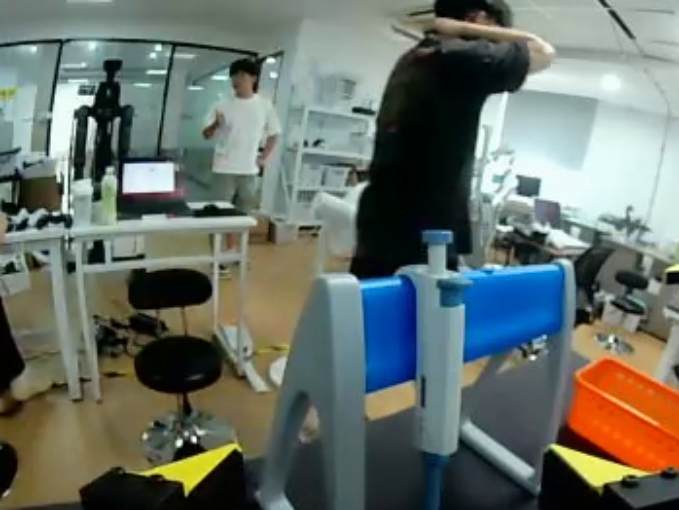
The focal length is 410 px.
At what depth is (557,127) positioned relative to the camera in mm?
5236

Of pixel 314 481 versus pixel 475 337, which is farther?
pixel 314 481

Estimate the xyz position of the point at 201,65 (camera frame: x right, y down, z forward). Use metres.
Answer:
(-1.978, -2.671, 5.141)

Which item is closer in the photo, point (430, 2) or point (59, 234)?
point (59, 234)

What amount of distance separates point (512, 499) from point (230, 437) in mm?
1287

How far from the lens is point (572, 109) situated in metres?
4.99

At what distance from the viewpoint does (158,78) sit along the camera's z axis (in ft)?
16.05

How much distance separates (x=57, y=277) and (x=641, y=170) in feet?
18.83

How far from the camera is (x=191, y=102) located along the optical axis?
5.26 m

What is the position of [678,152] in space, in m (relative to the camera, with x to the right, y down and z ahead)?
(4.015, -1.403, 3.673)

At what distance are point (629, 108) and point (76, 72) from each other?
7256 mm

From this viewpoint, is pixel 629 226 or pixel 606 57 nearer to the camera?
pixel 606 57

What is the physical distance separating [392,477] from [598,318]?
3628 millimetres

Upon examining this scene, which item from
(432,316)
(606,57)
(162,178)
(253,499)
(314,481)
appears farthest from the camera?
(606,57)

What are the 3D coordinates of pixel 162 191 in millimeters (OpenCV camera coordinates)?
(-825, -306, 1787)

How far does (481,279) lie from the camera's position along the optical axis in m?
0.31

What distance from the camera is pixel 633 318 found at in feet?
9.35

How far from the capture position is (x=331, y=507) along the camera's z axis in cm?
23.3

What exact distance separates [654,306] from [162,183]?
13.110ft

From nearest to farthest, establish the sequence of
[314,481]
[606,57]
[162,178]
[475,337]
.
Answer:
[475,337] → [314,481] → [162,178] → [606,57]

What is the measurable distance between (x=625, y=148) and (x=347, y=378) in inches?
224.41

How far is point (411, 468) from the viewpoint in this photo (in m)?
0.44

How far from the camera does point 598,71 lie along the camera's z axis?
3.49 meters
